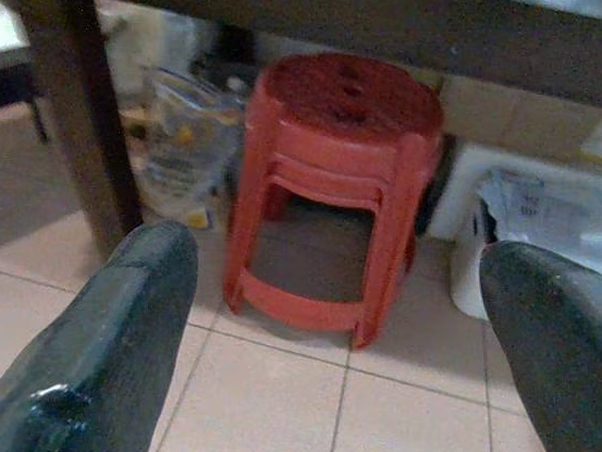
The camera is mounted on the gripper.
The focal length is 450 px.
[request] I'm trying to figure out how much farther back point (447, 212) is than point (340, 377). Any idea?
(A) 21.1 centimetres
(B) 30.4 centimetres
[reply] (A) 21.1 centimetres
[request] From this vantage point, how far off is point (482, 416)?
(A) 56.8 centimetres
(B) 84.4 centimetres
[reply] (B) 84.4 centimetres
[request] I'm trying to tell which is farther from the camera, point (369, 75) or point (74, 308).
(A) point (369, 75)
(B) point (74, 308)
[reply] (A) point (369, 75)
